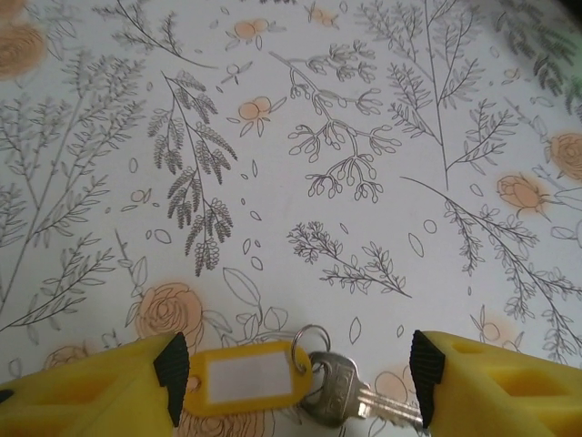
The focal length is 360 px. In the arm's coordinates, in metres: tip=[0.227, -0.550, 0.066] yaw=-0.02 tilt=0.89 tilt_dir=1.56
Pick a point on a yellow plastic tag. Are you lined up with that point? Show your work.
Yellow plastic tag: at (249, 378)
Where the gripper would land if lowered vertically: (301, 358)
Error right in the picture: about -0.019 m
Error up in the picture: about -0.006 m
Picture right, in the arm's axes = (cos(yaw), sin(yaw)) = (cos(-0.02), sin(-0.02)) = (1.000, -0.020)
Picture up, in the arm's axes = (-sin(yaw), cos(yaw)) = (0.020, 1.000)
Move = error right * picture right + error up * picture up = -0.019 * (1.000, -0.020) + (-0.006) * (0.020, 1.000) = (-0.019, -0.006) m
Target = tip + move = (0.227, -0.550) + (-0.019, -0.006) = (0.208, -0.556) m
Length of the move = sqrt((-0.019)^2 + (-0.006)^2) = 0.01992 m
Lined up (within 0.02 m)? 0.01992 < 0.02, so yes
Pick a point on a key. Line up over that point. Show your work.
Key: at (346, 398)
Where the gripper would land if lowered vertically: (301, 358)
Error right in the picture: about 0.016 m
Error up in the picture: about -0.014 m
Picture right, in the arm's axes = (cos(yaw), sin(yaw)) = (cos(-0.02), sin(-0.02)) = (1.000, -0.020)
Picture up, in the arm's axes = (-sin(yaw), cos(yaw)) = (0.020, 1.000)
Move = error right * picture right + error up * picture up = 0.016 * (1.000, -0.020) + (-0.014) * (0.020, 1.000) = (0.016, -0.014) m
Target = tip + move = (0.227, -0.550) + (0.016, -0.014) = (0.243, -0.564) m
Length of the move = sqrt(0.016^2 + (-0.014)^2) = 0.021 m
Lined up to begin with (within 0.02 m)? 0.021 >= 0.02, so no
